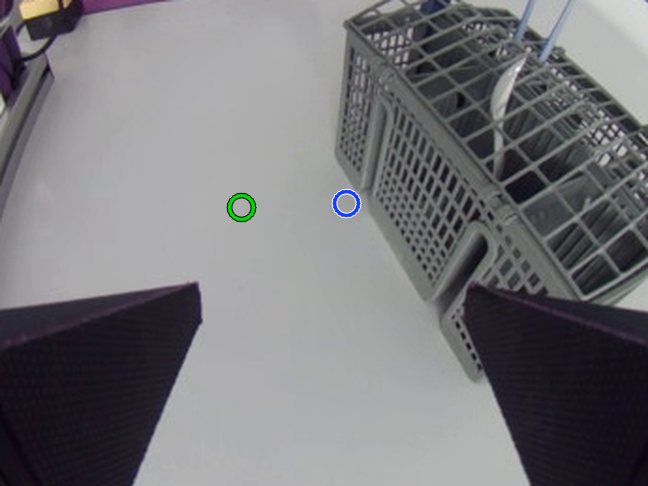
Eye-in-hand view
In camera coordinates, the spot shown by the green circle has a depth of 30.7 centimetres.
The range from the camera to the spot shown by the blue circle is 31.5 centimetres.
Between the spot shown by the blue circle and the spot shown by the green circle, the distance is 7.7 centimetres.
